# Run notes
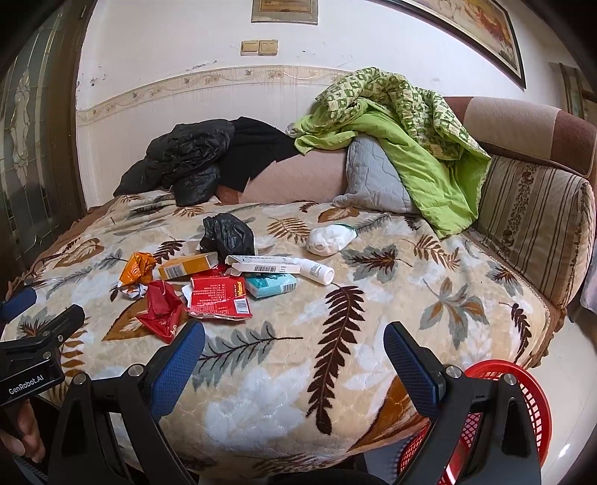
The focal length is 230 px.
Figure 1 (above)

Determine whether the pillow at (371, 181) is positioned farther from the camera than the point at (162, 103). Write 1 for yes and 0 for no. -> 0
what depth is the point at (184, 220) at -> As far as I can tell, the point at (184, 220) is 598 mm from the camera.
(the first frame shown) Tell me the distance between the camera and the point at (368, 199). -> The point at (368, 199) appears at a camera distance of 668 mm.
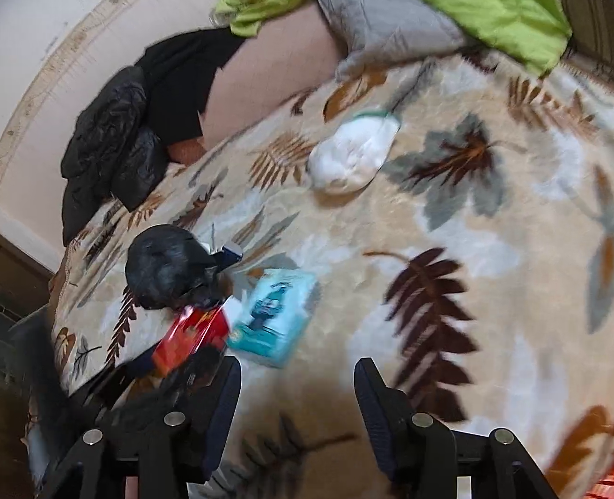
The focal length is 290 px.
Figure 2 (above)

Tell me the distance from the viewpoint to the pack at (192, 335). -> The image puts the pack at (192, 335) at a depth of 220 mm.
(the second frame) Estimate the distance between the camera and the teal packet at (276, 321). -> The camera is separated from the teal packet at (276, 321) by 201 mm.
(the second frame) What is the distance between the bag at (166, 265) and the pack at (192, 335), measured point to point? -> A straight line from the bag at (166, 265) to the pack at (192, 335) would be 64 mm long.
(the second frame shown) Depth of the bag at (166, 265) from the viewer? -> The bag at (166, 265) is at a depth of 222 mm.
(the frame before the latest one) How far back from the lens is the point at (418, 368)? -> Measured from the camera, the point at (418, 368) is 75 mm away.
